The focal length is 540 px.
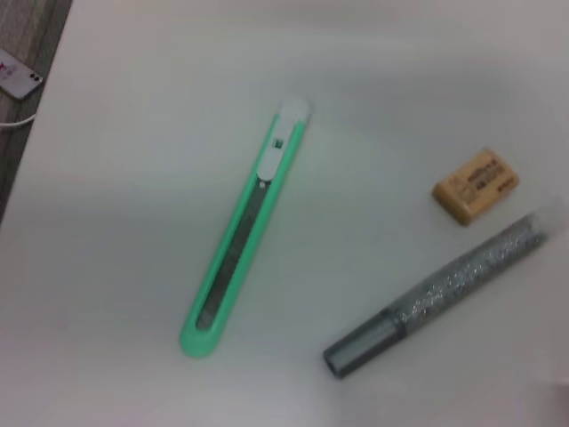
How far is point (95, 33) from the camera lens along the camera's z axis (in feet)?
0.943

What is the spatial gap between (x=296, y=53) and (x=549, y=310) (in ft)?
0.574

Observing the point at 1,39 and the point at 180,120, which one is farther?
the point at 1,39

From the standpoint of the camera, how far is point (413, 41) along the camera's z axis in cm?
29.3

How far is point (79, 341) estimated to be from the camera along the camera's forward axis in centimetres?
22.1

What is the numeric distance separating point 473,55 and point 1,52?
1.217 meters

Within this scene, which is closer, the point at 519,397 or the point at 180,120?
the point at 519,397

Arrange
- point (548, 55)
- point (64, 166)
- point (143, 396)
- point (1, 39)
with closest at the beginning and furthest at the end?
1. point (143, 396)
2. point (64, 166)
3. point (548, 55)
4. point (1, 39)

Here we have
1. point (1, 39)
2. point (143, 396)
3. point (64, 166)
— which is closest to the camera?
point (143, 396)

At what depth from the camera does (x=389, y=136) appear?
26.7 centimetres

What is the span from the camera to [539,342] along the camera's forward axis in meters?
0.227

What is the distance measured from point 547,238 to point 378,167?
3.22 inches

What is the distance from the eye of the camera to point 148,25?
0.291 metres

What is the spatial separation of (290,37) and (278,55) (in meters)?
0.014

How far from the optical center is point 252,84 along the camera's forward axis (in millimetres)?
277

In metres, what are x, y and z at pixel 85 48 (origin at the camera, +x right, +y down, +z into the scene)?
(-0.107, -0.087, 0.283)

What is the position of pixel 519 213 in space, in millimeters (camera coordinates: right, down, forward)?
(106, -1, 252)

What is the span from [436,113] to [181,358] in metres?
0.170

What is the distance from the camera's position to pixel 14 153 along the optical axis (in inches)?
44.52

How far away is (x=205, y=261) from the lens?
23.6 cm

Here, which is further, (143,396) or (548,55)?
(548,55)

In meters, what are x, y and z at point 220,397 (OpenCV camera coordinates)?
(-0.028, 0.072, 0.214)
